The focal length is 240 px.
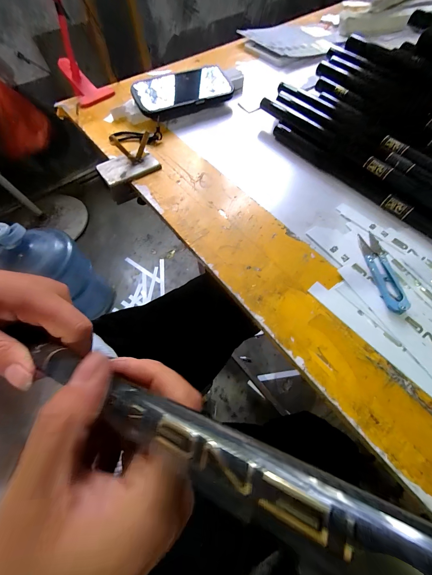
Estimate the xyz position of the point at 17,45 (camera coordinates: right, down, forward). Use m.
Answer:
(-0.802, -0.980, 0.960)

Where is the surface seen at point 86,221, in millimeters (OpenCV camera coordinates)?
(-693, -356, 1274)

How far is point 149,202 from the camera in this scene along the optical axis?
32.3 centimetres

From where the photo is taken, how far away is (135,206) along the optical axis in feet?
4.151

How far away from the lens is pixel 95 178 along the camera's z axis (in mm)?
1320

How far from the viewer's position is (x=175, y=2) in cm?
116.6

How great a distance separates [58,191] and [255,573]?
5.728ft

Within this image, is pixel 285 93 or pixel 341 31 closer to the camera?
pixel 285 93

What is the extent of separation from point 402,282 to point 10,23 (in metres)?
1.560

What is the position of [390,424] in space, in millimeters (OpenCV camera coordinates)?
(144, 113, 195)

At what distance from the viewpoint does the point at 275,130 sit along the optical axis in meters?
0.380

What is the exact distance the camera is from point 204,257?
0.911 ft

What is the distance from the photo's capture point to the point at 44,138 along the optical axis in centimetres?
117.0

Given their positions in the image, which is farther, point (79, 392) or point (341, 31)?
point (341, 31)

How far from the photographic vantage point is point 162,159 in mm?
365

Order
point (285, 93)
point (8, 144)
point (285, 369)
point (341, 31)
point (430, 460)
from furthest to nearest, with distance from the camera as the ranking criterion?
point (8, 144)
point (285, 369)
point (341, 31)
point (285, 93)
point (430, 460)

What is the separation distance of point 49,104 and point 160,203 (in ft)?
4.727

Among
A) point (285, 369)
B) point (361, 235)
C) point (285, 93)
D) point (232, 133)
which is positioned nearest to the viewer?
point (361, 235)

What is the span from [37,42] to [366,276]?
1560 millimetres

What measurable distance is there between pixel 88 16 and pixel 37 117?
0.467 meters

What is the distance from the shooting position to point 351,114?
1.142ft

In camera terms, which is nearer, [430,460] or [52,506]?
[52,506]

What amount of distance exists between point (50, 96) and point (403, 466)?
176.4cm
